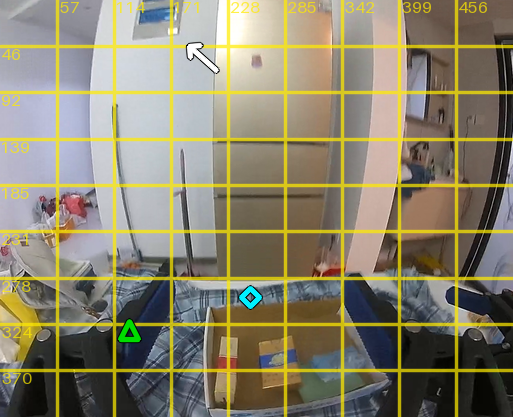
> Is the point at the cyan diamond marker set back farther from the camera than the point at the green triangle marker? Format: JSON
{"estimate": true}
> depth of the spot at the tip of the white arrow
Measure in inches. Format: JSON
{"estimate_in": 47.9}
